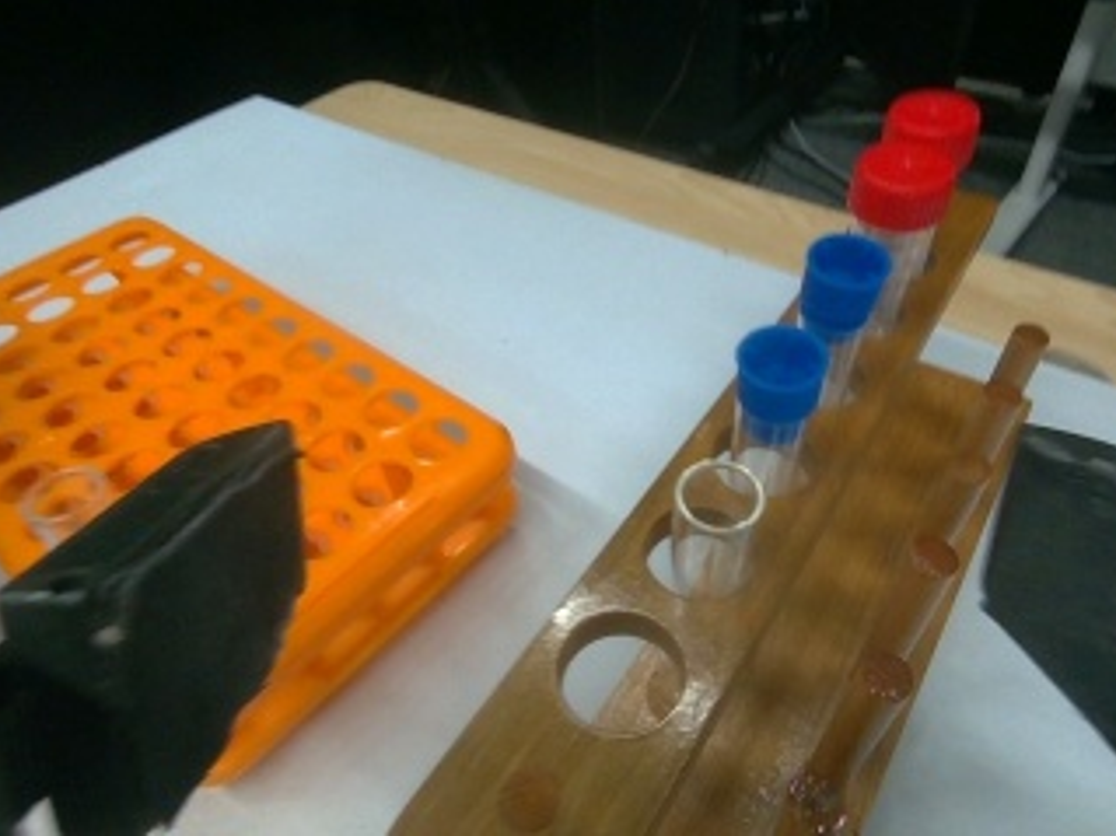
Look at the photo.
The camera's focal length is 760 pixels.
Across the image, toward the orange rack at <120, 351>, which way does the blue-capped test tube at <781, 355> need to go? Left or right?
left
Is the width of the blue-capped test tube too great for fingers that open to 30 millimetres?
no
Is the orange rack at <120, 351> a place that the blue-capped test tube reaches by moving closer to the camera or farther from the camera?
farther
